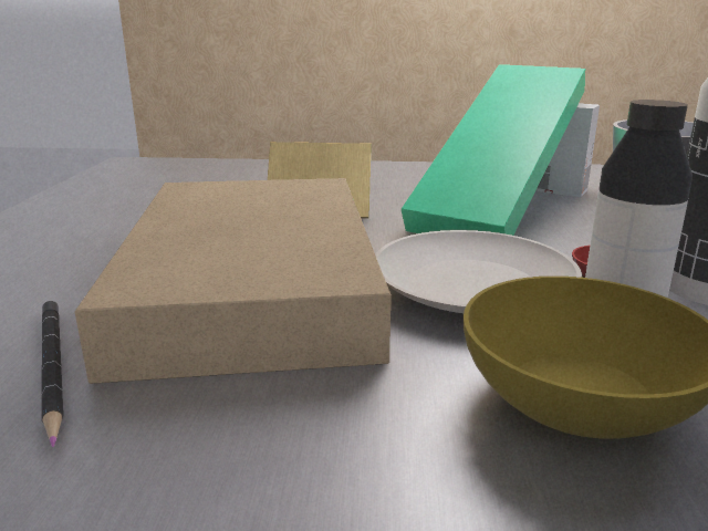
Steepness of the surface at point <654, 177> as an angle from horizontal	67°
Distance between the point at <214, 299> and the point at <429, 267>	188 millimetres
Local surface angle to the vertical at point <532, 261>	60°
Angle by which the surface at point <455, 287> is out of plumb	90°
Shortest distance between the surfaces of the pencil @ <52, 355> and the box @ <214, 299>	11 millimetres
